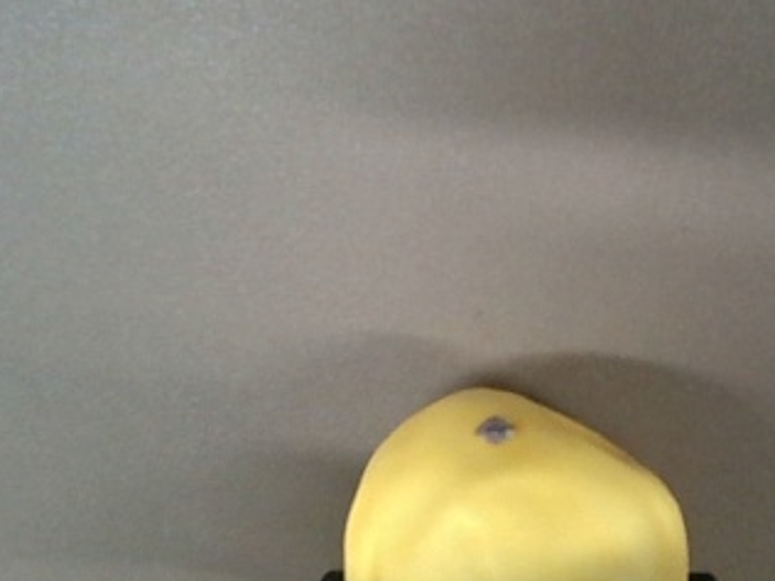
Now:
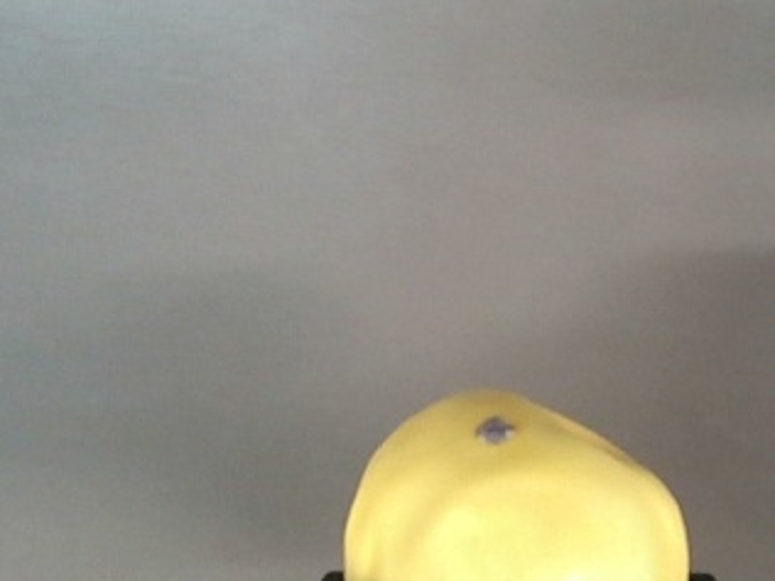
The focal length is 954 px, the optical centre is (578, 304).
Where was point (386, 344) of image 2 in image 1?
out of view
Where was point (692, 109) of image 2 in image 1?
out of view
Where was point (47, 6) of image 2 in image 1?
out of view
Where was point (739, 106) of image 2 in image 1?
out of view
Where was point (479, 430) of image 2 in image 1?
moved
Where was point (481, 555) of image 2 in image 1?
moved
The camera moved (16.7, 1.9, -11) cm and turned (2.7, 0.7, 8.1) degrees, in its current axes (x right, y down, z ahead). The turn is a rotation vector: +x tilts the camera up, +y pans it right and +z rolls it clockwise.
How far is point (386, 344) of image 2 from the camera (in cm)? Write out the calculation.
Match in image 1: out of view, so can't triangulate
Estimated depth ≈ 27.5 cm
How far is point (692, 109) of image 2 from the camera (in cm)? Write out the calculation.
Match in image 1: out of view, so can't triangulate
Estimated depth ≈ 25.6 cm
